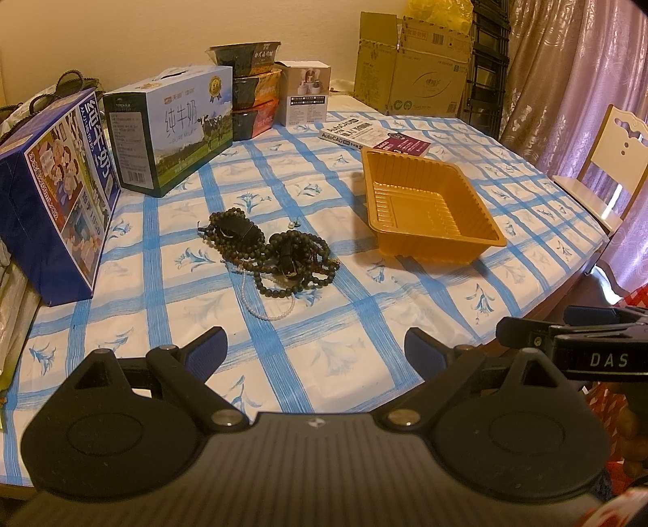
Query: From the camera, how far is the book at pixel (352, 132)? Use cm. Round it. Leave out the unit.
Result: 76
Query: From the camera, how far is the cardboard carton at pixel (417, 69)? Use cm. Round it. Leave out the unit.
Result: 92
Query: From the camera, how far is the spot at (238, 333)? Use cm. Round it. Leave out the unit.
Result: 32
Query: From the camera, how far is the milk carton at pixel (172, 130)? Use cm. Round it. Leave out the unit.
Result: 47
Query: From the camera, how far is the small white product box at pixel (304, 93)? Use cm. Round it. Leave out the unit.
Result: 76
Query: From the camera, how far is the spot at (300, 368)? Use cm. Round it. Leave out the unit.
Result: 30
